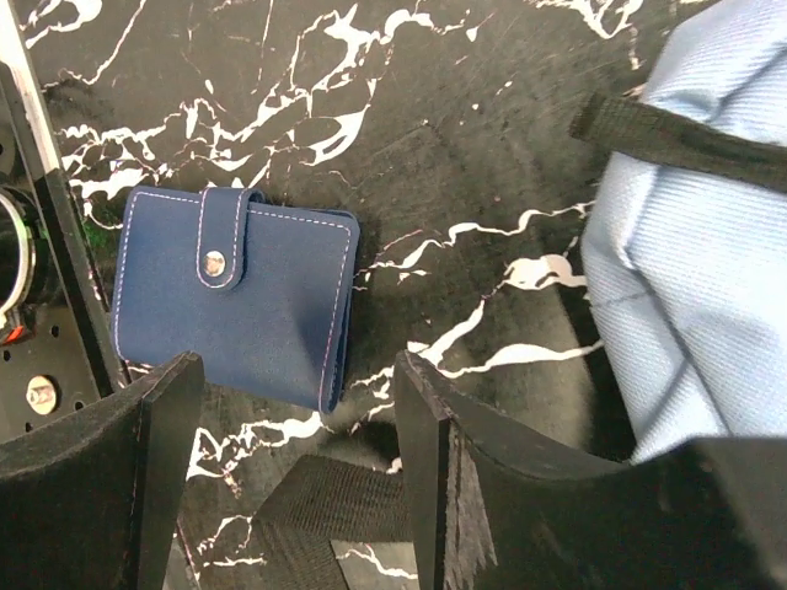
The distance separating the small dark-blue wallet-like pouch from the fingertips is 2.6 in.
